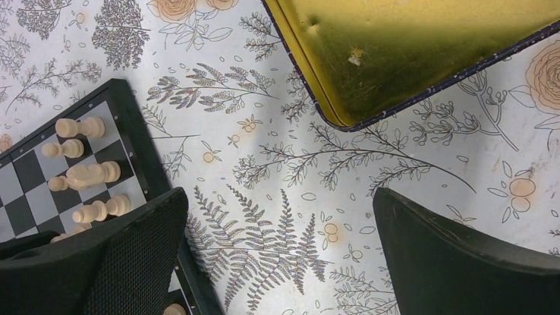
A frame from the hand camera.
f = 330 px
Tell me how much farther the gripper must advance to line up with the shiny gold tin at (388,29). 10.6 centimetres
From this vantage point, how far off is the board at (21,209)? 30.3 centimetres
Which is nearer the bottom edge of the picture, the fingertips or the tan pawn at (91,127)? The fingertips
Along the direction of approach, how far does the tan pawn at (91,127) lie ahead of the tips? 9.7 centimetres
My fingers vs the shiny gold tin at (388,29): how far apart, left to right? Right: 6.5 centimetres
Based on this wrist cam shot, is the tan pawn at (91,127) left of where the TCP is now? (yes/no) Yes
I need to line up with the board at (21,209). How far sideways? Left: 24.4 centimetres
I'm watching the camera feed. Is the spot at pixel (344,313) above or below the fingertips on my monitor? Below
